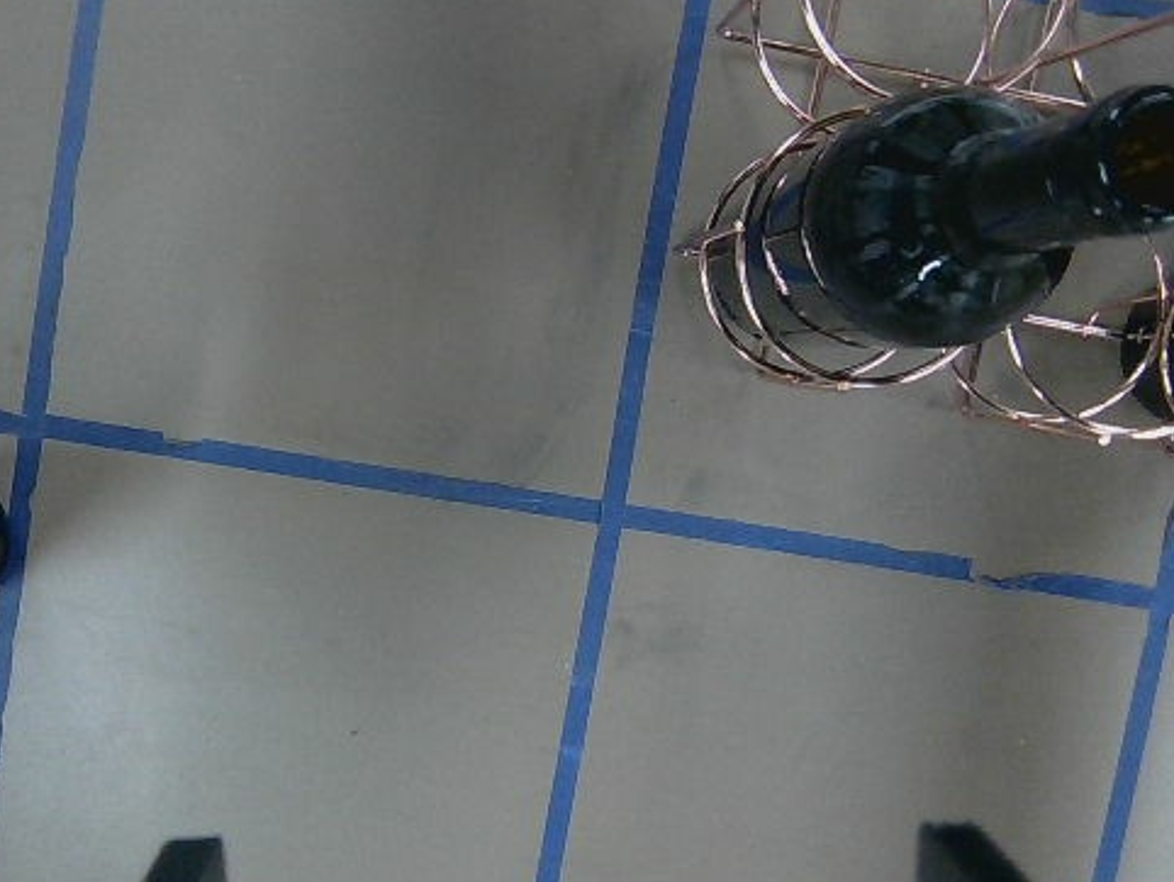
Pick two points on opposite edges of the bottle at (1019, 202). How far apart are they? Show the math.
Real size ≈ 5.7 cm
Edges: (962, 87), (1058, 279)
Apparent size = √((1058 - 962)² + (279 - 87)²) = 215 px
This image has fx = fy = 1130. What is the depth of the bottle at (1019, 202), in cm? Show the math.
Depth = focal length · real size / apparent size = 1130 · 5.7 / 215 = 30.0 cm
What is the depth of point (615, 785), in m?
0.482
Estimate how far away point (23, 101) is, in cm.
45.9
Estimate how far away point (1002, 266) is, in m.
0.287
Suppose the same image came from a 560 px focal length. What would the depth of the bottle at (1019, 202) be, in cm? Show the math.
Depth = focal length · real size / apparent size = 560 · 5.7 / 215 = 14.8 cm
